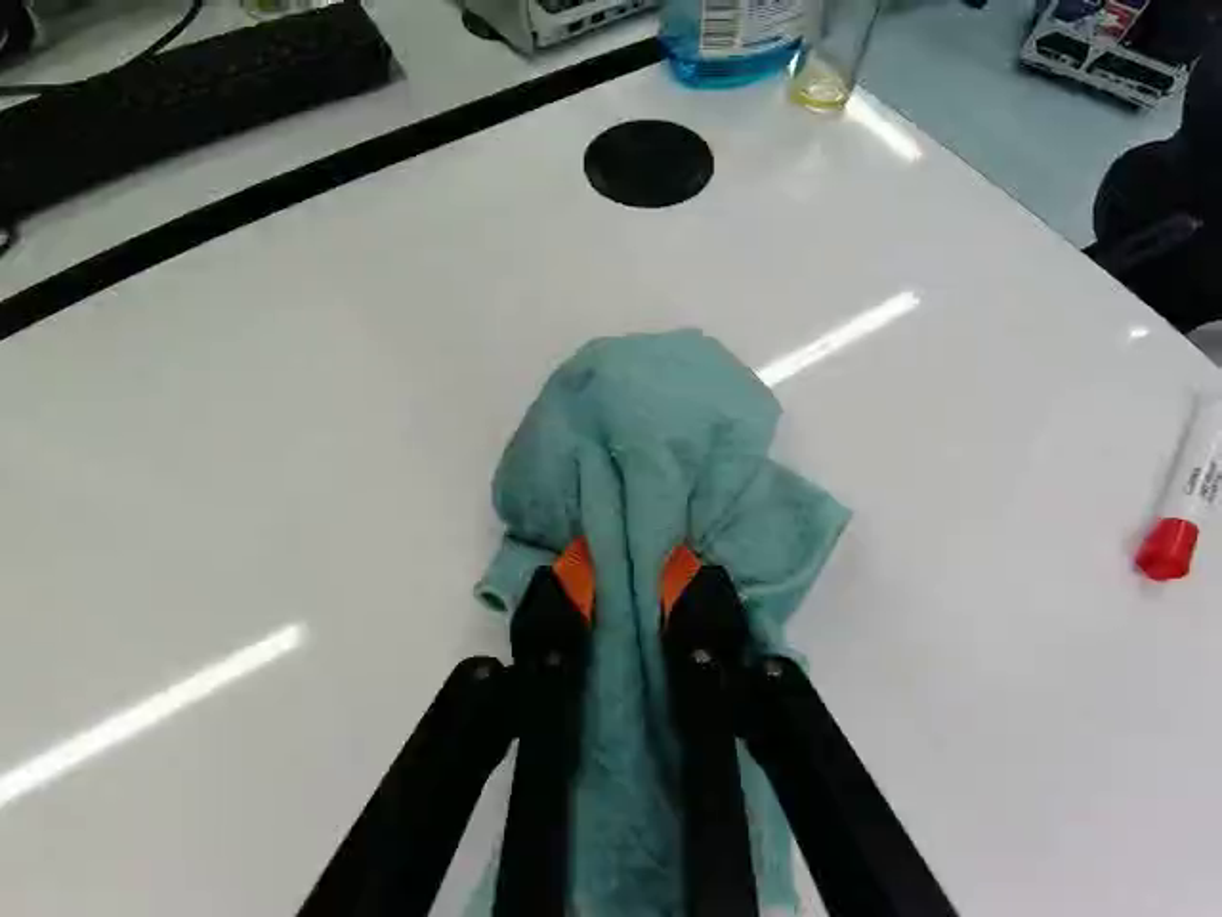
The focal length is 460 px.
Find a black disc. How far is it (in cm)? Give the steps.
Pixel: (642, 163)
Opposite edges: (585, 164), (713, 164)
Apparent size = 713 − 585 = 128 px
Physical size ≈ 8.9 cm
Depth = focal length × physical size ÷ apparent size = 460 × 8.9 ÷ 128 = 32.0 cm
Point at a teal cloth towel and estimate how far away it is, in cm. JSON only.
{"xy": [638, 453], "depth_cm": 14.9}
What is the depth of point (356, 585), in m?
0.208
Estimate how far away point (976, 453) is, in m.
0.232
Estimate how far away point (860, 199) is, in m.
0.303
